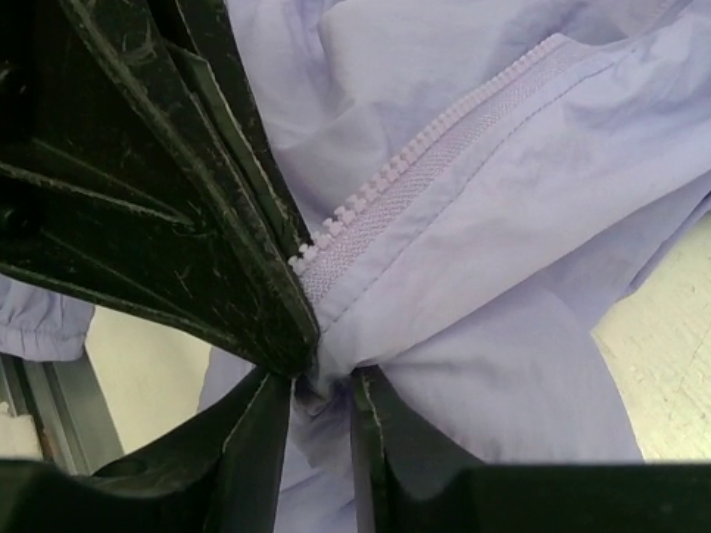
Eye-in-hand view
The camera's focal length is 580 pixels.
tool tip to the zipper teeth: 4.3 centimetres
